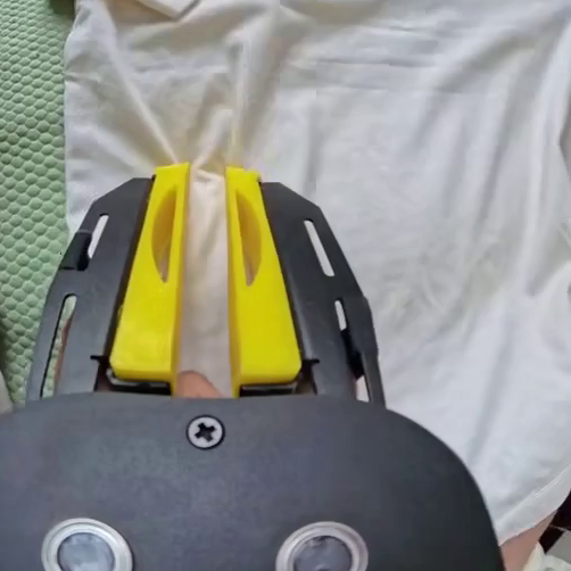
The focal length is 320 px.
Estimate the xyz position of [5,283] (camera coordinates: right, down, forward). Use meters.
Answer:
(-0.134, 0.009, 0.118)

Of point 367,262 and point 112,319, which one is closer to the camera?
point 112,319

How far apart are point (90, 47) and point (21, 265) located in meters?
0.126

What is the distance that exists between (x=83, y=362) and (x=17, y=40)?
193 millimetres

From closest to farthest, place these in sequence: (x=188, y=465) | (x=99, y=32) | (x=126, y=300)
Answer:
(x=188, y=465) → (x=126, y=300) → (x=99, y=32)

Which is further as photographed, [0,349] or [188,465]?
[0,349]

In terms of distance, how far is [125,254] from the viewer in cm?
7.9

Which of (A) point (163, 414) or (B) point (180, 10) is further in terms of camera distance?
(B) point (180, 10)

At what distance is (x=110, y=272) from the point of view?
75 mm

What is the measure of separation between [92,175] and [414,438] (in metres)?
0.161

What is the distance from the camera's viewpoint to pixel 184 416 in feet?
0.182

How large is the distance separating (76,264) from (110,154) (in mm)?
91

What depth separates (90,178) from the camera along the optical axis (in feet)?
0.423

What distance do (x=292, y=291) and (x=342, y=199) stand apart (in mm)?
100

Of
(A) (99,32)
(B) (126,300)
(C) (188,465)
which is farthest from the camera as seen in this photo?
(A) (99,32)

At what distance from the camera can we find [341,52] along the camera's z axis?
167mm

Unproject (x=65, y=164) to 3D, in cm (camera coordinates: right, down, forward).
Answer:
(-10.8, -5.5, 12.3)

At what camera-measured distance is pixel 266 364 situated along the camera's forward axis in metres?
0.073

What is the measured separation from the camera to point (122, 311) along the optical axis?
7.2 centimetres

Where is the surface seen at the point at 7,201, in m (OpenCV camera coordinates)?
(-0.137, -0.033, 0.115)

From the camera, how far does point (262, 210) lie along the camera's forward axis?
100 millimetres

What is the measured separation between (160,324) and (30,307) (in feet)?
0.344

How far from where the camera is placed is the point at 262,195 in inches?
4.11
